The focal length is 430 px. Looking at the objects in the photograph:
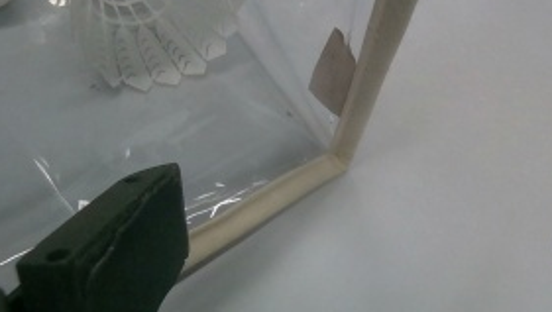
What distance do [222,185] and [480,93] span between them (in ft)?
0.558

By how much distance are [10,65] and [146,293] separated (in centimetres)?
12.7

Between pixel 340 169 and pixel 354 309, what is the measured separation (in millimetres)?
58

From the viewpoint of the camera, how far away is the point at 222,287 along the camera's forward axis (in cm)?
14.8

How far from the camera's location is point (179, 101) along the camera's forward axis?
0.180m

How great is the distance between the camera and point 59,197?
0.148m

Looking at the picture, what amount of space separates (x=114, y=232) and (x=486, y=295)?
162 mm

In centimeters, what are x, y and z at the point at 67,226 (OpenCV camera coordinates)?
(-3.3, 1.1, 7.2)

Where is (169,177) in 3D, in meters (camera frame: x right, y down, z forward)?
(-0.021, 0.004, 0.090)

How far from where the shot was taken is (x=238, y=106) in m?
0.188

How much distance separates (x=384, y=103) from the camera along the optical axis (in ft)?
0.710

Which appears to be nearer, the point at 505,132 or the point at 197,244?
the point at 197,244

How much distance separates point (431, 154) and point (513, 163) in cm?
5.5

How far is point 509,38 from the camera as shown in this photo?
0.287m

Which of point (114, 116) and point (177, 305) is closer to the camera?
point (177, 305)

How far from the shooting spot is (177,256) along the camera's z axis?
9.2 cm

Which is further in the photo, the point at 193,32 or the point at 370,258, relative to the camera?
the point at 193,32

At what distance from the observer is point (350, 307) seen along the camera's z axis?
15.6 cm

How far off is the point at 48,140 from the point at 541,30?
335 mm

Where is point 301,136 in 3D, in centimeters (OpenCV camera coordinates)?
(1.2, -0.9, 19.0)

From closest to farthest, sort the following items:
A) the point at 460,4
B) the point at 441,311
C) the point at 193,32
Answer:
1. the point at 441,311
2. the point at 193,32
3. the point at 460,4

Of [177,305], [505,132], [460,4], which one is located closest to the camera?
[177,305]

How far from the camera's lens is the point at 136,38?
0.183 m
